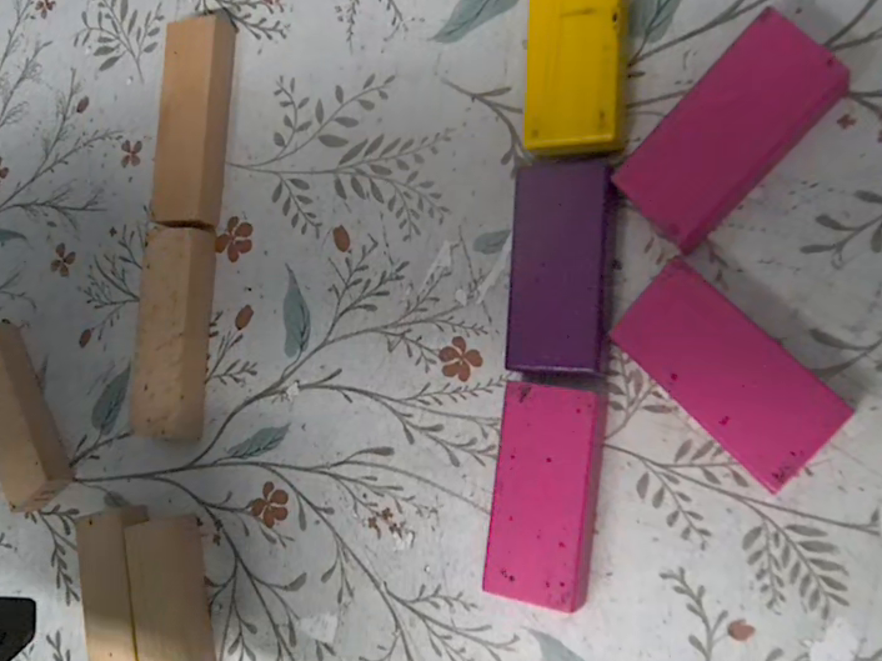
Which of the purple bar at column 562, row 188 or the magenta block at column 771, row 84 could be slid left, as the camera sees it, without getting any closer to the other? the purple bar
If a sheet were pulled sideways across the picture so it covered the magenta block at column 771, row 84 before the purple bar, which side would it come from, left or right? right
